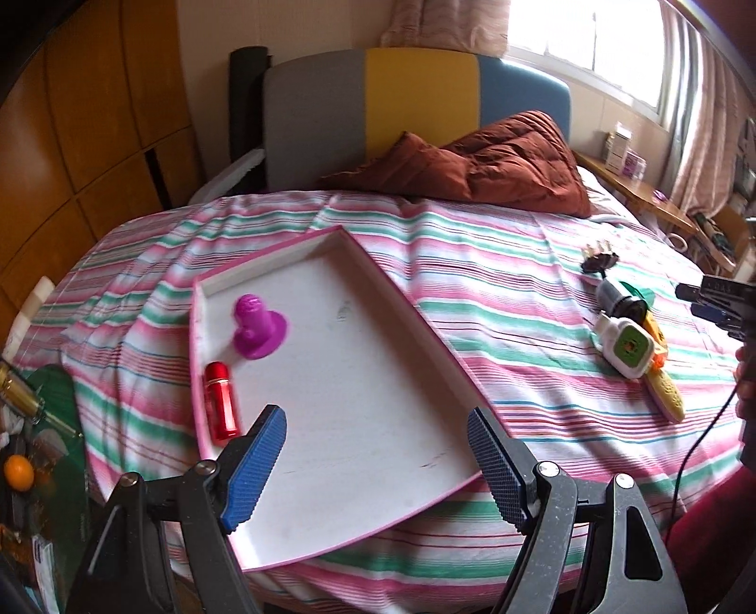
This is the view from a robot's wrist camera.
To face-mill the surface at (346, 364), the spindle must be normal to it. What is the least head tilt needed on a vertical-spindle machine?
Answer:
1°
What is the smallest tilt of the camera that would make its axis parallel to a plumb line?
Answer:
45°
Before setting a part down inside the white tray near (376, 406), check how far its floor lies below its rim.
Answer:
2.3 centimeters
